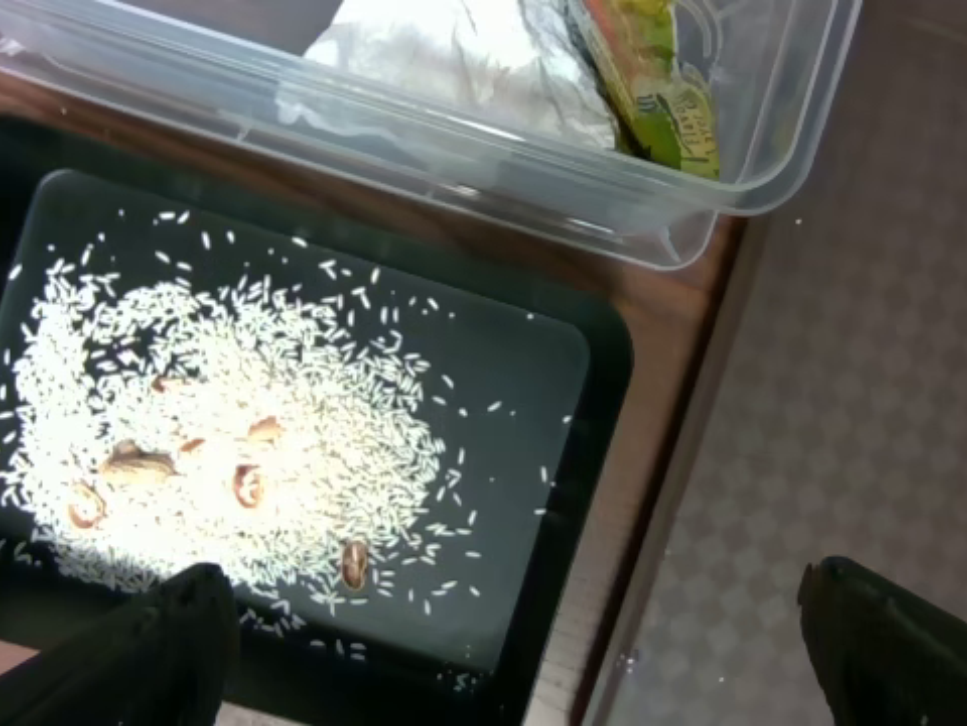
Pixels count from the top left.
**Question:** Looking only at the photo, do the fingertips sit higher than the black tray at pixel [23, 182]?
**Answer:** no

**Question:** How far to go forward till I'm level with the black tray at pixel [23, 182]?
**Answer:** 20.6 cm

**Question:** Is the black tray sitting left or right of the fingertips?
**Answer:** left

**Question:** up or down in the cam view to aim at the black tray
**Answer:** up

